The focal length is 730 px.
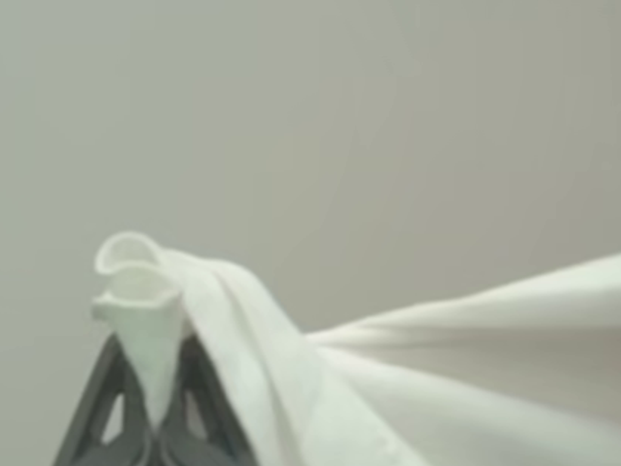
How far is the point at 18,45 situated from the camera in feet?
1.151

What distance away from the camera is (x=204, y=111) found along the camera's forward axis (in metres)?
0.390

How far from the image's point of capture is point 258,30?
389mm

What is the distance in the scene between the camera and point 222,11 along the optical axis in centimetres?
38.0

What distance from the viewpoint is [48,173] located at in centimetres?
37.2

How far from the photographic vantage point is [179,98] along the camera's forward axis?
383 millimetres

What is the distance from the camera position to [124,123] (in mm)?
377
